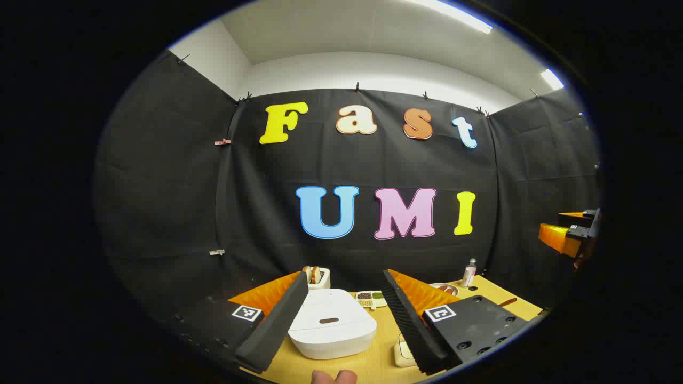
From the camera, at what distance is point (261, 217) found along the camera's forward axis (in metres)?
0.860

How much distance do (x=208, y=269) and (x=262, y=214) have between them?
0.506 m

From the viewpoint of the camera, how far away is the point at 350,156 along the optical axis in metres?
0.887

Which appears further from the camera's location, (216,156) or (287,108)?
(287,108)

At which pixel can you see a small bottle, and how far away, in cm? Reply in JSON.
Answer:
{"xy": [469, 273], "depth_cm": 60.7}

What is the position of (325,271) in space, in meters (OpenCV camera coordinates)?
(-0.082, 0.407, 0.733)

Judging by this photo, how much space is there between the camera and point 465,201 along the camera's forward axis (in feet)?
2.782

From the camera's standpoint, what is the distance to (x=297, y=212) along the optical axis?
2.843ft

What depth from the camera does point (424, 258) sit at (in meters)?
0.826

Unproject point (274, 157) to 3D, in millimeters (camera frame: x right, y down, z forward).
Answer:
(-388, -247, 890)

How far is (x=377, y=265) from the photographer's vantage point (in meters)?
0.831

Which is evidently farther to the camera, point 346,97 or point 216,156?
point 346,97

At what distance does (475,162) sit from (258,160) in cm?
137.9

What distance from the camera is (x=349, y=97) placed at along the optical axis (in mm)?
922

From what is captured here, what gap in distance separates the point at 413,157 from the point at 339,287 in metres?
0.920

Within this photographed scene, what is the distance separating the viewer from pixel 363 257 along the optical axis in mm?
838

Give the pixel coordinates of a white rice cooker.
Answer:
(332,322)

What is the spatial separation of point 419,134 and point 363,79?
24.37 inches
